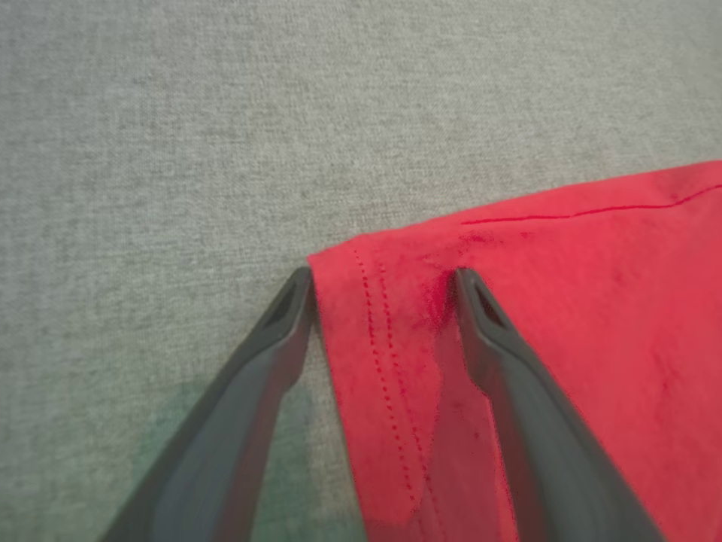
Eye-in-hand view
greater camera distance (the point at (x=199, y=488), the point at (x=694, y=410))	the point at (x=694, y=410)
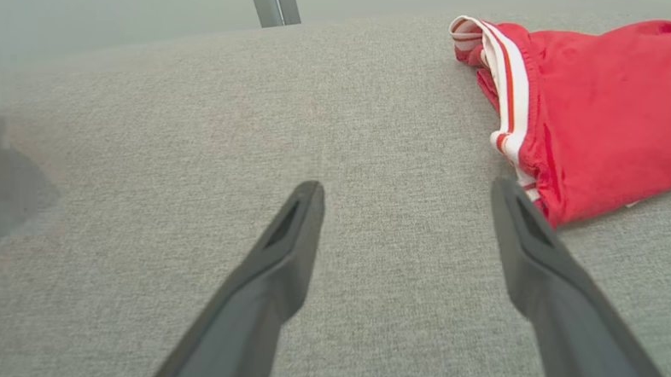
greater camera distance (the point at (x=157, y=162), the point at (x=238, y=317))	the point at (x=157, y=162)
